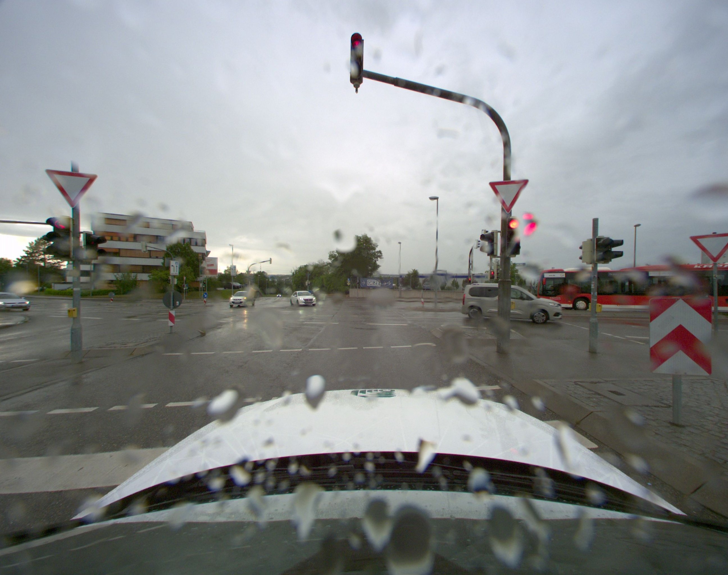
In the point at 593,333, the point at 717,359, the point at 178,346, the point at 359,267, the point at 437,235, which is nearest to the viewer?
the point at 593,333

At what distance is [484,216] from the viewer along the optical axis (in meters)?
6.49

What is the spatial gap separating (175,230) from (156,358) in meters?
63.8

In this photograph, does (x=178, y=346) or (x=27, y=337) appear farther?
(x=27, y=337)

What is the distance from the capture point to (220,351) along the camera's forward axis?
22.1 feet

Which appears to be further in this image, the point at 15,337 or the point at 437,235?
the point at 437,235

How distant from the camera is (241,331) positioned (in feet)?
33.0

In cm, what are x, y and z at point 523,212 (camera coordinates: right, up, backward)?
(348, 163, -614)

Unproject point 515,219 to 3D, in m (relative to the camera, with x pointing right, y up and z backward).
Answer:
(3.26, 1.46, -6.07)

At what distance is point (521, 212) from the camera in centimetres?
621

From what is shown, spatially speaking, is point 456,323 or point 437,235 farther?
point 437,235

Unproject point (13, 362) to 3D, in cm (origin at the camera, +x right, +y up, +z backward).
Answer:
(-803, -170, -614)

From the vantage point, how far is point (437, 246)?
1974 centimetres

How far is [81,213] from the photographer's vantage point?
586cm

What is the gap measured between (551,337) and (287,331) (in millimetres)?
8855

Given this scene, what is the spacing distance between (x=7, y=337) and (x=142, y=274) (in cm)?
5846

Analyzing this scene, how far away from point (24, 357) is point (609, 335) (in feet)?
38.0

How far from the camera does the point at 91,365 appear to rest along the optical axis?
556cm

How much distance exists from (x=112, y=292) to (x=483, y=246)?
224 feet

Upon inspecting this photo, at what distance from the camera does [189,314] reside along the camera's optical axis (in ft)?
29.8

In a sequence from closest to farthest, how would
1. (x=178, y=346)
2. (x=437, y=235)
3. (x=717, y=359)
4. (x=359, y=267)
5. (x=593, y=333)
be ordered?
(x=593, y=333), (x=717, y=359), (x=178, y=346), (x=437, y=235), (x=359, y=267)

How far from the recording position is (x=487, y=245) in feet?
21.1

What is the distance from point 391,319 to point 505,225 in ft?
26.7
